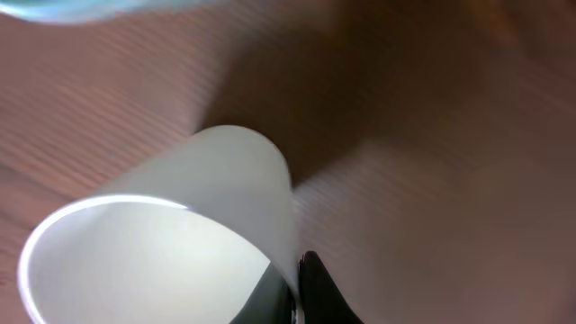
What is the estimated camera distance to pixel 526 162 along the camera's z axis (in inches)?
5.21

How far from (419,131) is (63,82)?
0.597 ft

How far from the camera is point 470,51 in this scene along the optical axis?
0.12 meters

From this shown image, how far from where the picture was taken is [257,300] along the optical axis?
2.50 inches

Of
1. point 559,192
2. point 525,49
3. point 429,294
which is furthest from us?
point 429,294

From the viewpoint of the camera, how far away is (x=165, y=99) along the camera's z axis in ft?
0.48

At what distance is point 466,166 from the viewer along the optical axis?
137 mm

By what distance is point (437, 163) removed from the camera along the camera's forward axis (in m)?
0.14

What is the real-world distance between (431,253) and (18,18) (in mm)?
243

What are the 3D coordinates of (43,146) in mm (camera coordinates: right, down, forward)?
(-146, -10, 171)

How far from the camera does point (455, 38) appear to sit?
11.7 cm

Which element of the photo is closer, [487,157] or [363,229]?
[487,157]

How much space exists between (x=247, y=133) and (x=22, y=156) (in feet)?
0.49

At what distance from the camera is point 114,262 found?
11.1cm

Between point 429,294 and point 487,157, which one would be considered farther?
point 429,294

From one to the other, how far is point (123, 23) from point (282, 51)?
0.249 feet

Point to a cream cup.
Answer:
(180, 224)

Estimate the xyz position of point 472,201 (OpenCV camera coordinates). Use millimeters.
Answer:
(91, 19, 144)
